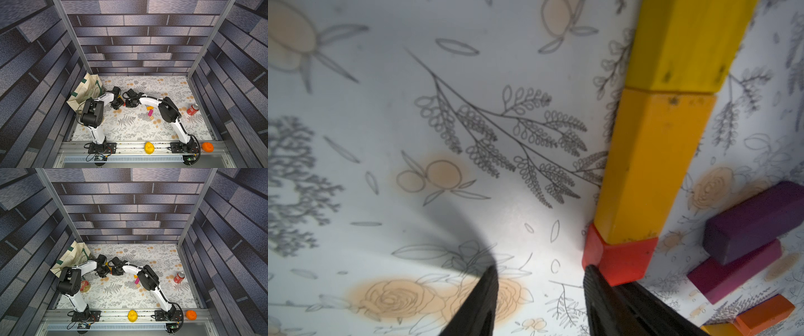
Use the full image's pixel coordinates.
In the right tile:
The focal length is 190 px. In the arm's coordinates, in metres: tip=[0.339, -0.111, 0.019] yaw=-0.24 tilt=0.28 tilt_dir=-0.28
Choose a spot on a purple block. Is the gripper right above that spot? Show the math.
Purple block: pixel (755, 221)
Where the gripper would land: (536, 264)
Error right in the image ≈ 0.129 m
Error up in the image ≈ 0.010 m
Image right, in the arm's axes = (cos(yaw), sin(yaw)) = (cos(-0.24), sin(-0.24)) = (0.971, -0.238)
Image up, in the arm's axes = (-sin(yaw), cos(yaw)) = (0.238, 0.971)
Move = error right * image right + error up * image up = 0.129 * (0.971, -0.238) + 0.010 * (0.238, 0.971) = (0.128, -0.021) m
Goal = tip + move = (0.339, -0.111) + (0.128, -0.021) = (0.467, -0.132) m
Distance to move = sqrt(0.128^2 + (-0.021)^2) = 0.130 m
Lined up (within 0.02 m)? 0.130 >= 0.02, so no
